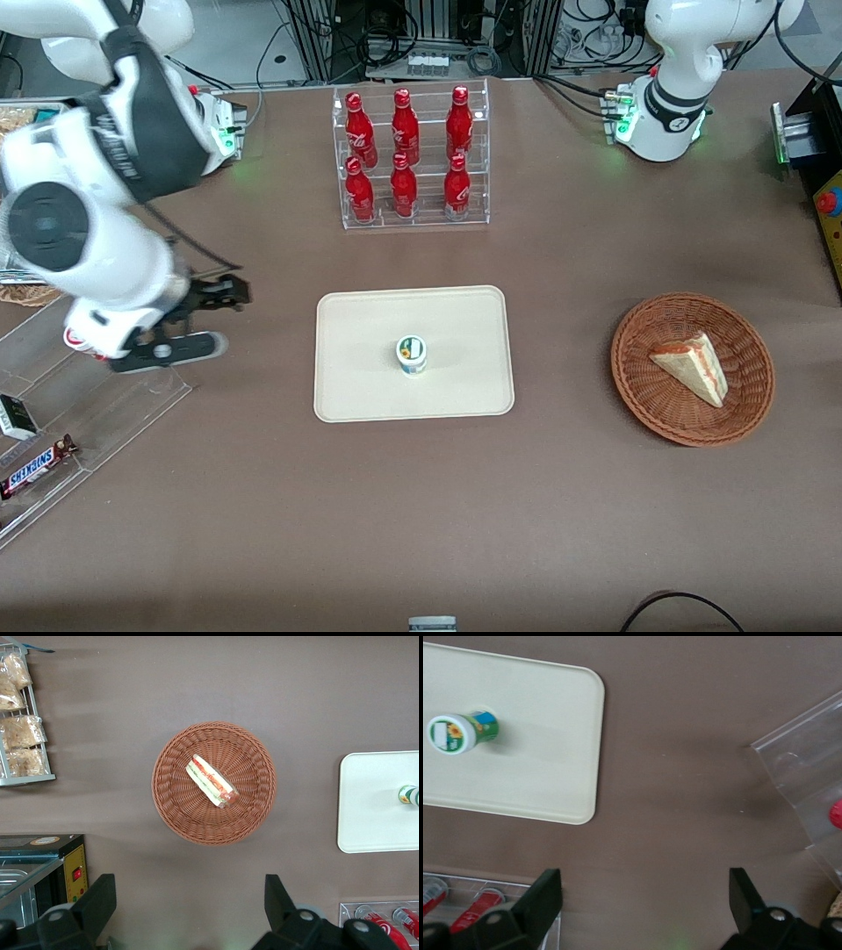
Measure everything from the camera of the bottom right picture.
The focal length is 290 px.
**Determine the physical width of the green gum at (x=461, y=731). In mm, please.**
51 millimetres

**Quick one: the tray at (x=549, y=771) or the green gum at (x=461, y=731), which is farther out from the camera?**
the tray

